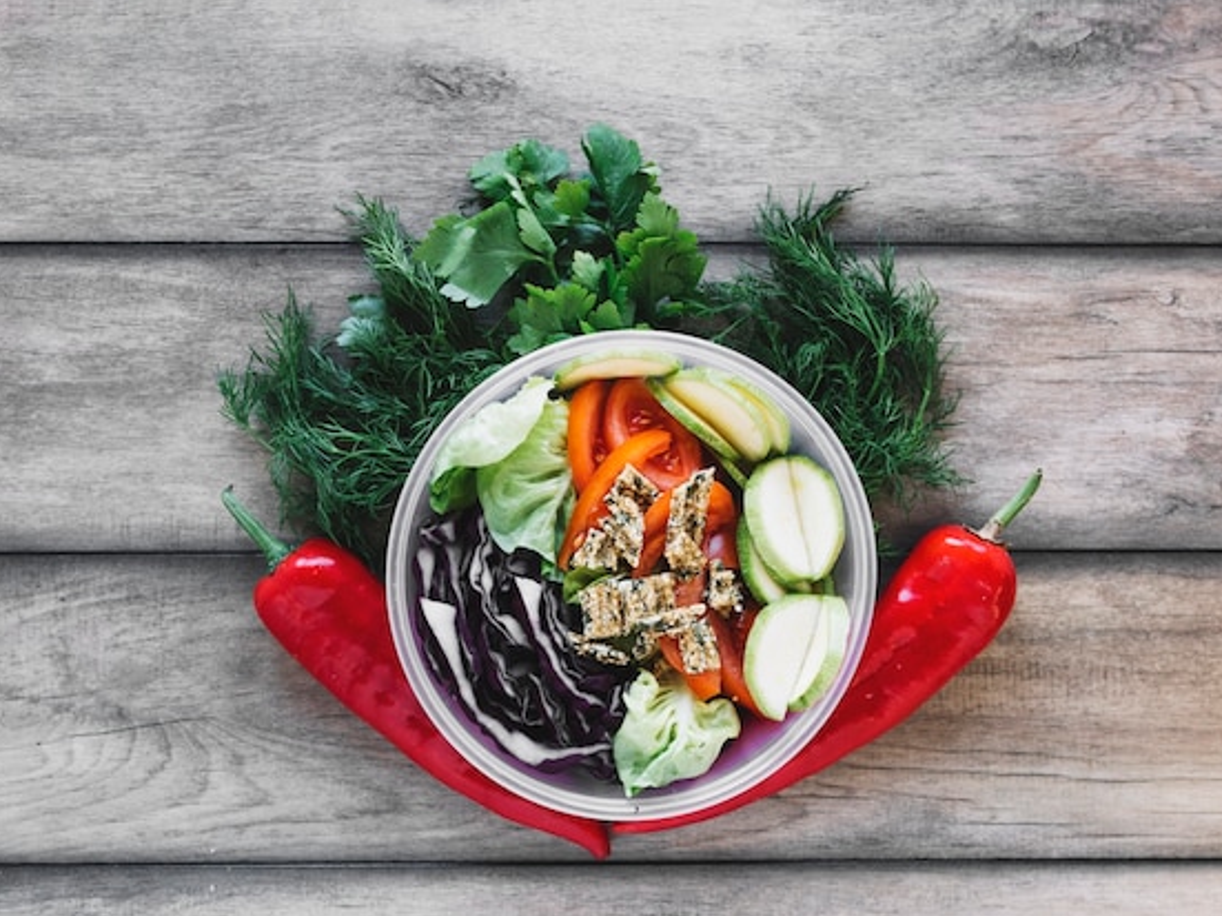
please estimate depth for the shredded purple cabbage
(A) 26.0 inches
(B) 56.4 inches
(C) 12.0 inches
A
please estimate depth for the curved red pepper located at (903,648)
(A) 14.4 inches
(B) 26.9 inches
B
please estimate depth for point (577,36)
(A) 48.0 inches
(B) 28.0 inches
B
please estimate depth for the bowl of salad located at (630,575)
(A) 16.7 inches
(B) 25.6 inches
B
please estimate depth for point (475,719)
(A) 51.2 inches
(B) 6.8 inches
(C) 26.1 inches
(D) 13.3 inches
C
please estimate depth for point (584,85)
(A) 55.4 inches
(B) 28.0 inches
B
